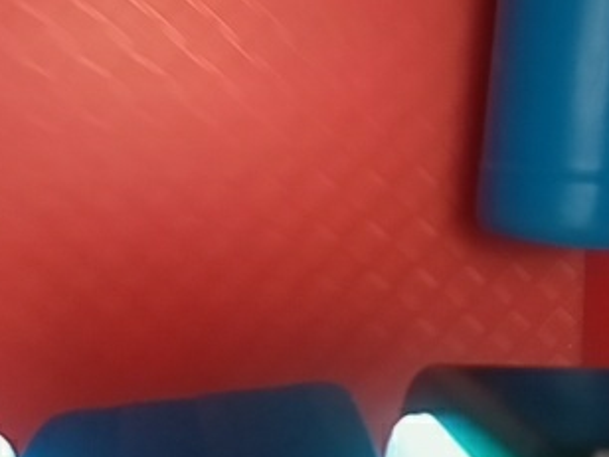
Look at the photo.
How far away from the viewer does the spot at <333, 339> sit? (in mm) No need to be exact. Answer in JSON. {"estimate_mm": 165}
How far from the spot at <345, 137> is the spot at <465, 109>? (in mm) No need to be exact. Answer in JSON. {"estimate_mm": 31}
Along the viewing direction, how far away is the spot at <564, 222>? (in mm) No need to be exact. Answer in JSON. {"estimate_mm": 146}
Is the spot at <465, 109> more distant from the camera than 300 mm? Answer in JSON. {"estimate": false}
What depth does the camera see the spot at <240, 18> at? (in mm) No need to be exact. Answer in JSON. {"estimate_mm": 145}
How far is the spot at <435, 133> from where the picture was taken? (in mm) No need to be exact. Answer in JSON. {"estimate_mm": 164}
